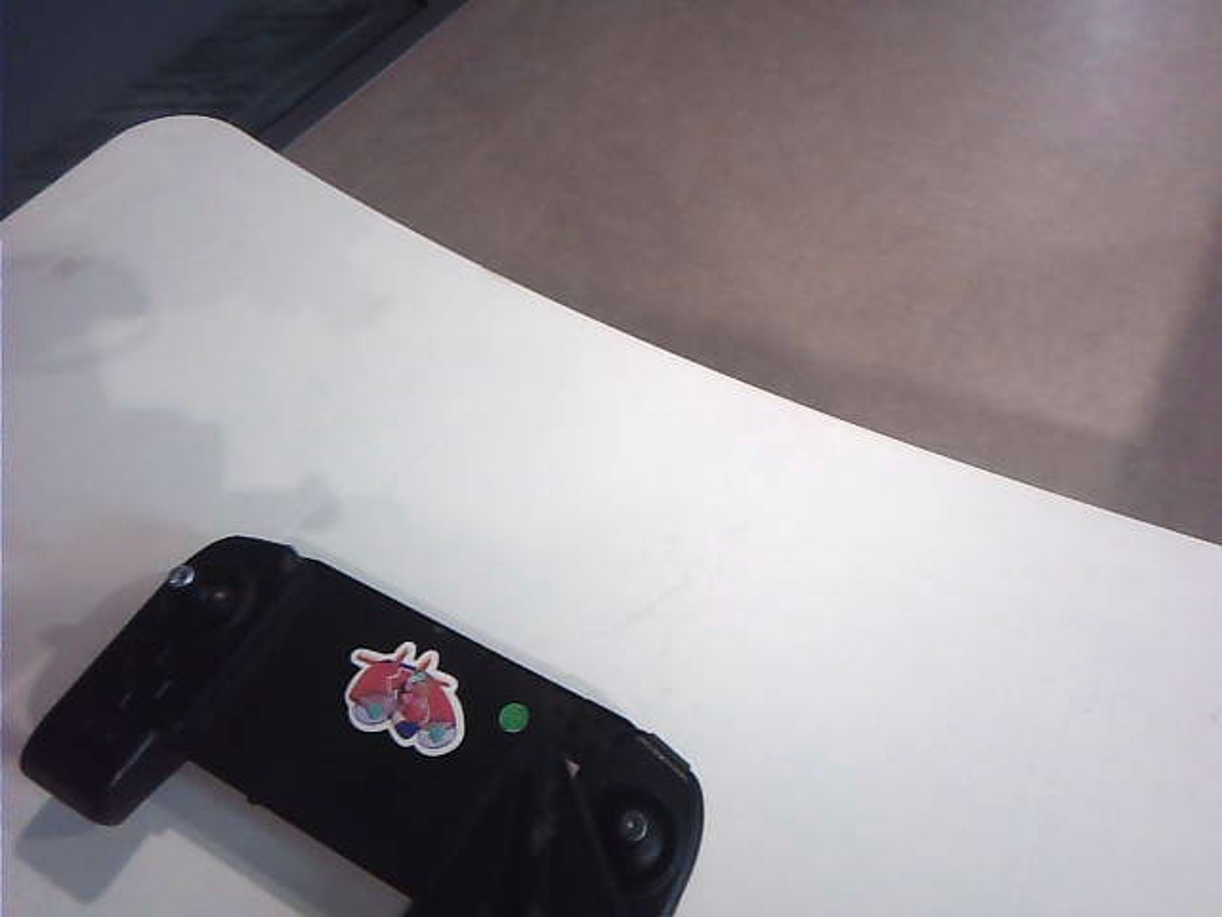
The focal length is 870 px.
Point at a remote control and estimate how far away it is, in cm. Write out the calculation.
Pixel: (365, 747)
Edge pixels: (98, 656), (699, 838)
Span in the image = √((699 - 98)² + (838 - 656)²) = 628 px
Real span ≈ 21.5 cm
Depth = focal length × real span / span in the image = 870 × 21.5 / 628 = 29.8 cm
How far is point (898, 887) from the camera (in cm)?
29.6
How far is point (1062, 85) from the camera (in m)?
1.740
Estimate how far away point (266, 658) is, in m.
0.310
